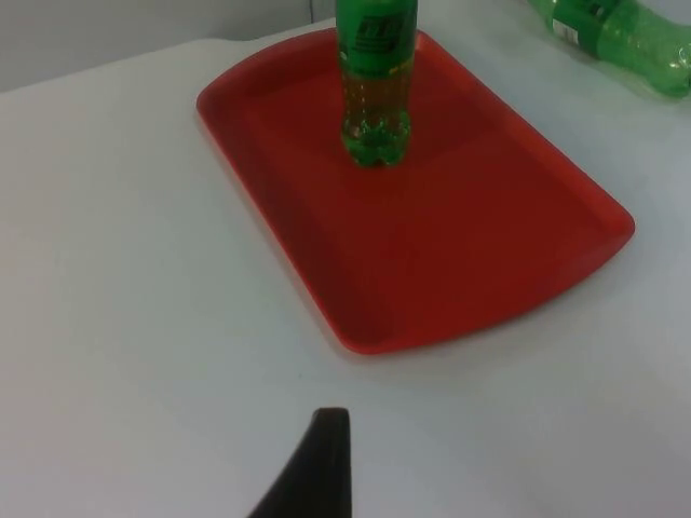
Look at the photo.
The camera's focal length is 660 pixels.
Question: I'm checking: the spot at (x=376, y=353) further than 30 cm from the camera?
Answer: Yes

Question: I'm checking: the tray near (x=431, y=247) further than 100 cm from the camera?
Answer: No

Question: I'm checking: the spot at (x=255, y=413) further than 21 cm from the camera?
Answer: Yes

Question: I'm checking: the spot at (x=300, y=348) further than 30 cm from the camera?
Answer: Yes

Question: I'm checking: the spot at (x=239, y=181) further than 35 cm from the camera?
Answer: Yes

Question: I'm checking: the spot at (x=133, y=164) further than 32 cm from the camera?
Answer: Yes

